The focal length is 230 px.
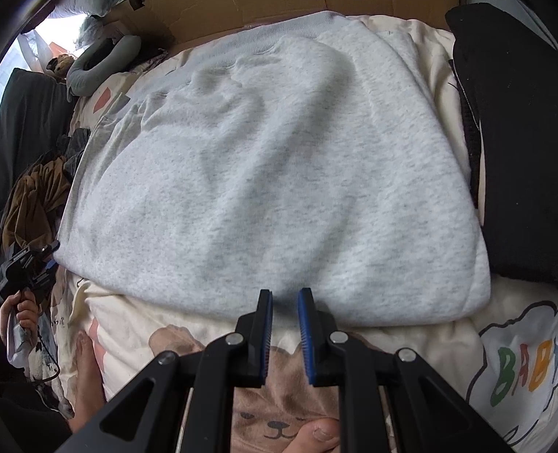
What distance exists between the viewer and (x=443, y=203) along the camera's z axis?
0.094 m

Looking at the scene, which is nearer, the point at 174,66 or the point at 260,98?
the point at 260,98

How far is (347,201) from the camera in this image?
0.126 m

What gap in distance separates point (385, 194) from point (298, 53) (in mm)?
172

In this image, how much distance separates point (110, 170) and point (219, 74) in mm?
199

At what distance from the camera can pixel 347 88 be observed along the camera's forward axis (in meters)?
0.153

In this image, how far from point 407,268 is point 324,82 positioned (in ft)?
0.485

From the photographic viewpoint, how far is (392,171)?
120mm

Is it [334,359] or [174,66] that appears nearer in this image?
[334,359]

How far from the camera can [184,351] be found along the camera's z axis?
0.458 ft

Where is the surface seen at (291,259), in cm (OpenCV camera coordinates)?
(0.7, 1.9, 12.5)

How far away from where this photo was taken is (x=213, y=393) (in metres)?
0.049

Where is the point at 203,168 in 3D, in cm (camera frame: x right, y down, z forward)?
(-6.0, -4.6, 16.7)

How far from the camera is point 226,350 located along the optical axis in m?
0.069

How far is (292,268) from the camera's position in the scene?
124 mm

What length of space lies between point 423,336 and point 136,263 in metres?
0.226

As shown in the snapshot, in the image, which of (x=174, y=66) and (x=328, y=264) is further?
(x=174, y=66)

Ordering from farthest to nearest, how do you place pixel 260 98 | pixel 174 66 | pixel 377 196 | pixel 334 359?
pixel 174 66 → pixel 260 98 → pixel 377 196 → pixel 334 359

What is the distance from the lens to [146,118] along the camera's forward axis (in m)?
0.248

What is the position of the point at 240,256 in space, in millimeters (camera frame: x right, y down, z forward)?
(-23, 18, 134)

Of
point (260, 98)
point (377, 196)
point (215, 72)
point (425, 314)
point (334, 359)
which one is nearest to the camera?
point (334, 359)

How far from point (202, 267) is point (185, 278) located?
0.018 meters

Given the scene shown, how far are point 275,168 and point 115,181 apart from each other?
228 mm
